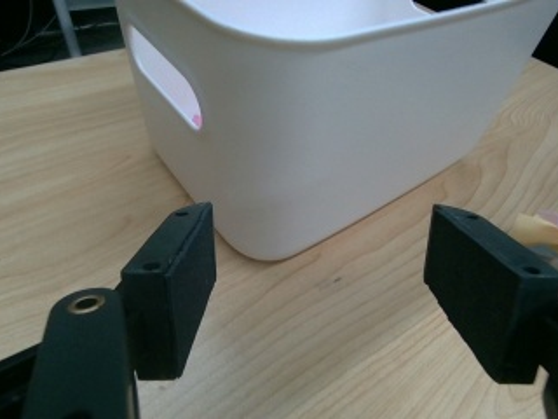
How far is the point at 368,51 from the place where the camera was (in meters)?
0.143

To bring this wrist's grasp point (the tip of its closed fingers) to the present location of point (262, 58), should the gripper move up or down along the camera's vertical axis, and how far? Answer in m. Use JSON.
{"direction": "up", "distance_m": 0.060}

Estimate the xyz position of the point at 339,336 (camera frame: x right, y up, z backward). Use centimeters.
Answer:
(3.4, -7.2, -21.6)

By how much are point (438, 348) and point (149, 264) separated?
198 millimetres

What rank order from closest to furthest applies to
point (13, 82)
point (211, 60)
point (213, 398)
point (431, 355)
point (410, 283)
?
point (211, 60) < point (213, 398) < point (431, 355) < point (410, 283) < point (13, 82)

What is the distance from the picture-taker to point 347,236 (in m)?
0.265

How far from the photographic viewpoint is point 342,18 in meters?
0.358

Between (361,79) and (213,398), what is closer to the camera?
(361,79)

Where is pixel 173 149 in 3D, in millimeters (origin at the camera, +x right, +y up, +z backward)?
(-67, 38, -242)

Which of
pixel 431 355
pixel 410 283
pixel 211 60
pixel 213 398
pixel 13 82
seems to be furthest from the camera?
pixel 13 82

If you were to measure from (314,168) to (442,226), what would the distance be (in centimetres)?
9.2

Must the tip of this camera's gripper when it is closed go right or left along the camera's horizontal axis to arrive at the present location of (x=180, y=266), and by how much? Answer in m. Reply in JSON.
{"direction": "left", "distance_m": 0.031}

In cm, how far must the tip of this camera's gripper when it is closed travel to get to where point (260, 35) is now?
6.8

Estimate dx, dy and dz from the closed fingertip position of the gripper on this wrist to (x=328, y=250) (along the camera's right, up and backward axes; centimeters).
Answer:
(2.2, -2.0, -14.2)

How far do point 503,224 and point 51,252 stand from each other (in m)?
0.317

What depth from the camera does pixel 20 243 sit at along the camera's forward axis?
0.775 ft

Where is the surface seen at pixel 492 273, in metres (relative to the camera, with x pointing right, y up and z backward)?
(0.043, -0.013, -0.074)

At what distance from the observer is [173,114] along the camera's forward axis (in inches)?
8.24

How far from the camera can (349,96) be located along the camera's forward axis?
6.15 inches

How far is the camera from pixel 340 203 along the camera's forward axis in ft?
0.738

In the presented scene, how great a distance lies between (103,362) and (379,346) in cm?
18.8

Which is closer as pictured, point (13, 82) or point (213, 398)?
point (213, 398)

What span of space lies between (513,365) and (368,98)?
0.402 feet

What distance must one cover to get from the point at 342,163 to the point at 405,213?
11.7cm

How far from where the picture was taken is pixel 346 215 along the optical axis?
24.3cm

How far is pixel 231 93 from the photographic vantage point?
14.8 cm
